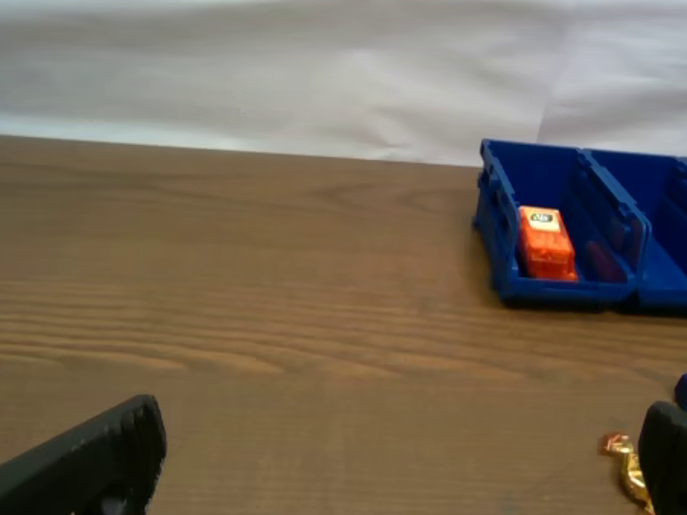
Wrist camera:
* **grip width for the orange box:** 42 mm
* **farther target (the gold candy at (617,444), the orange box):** The orange box
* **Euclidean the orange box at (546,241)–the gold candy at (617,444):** 162 mm
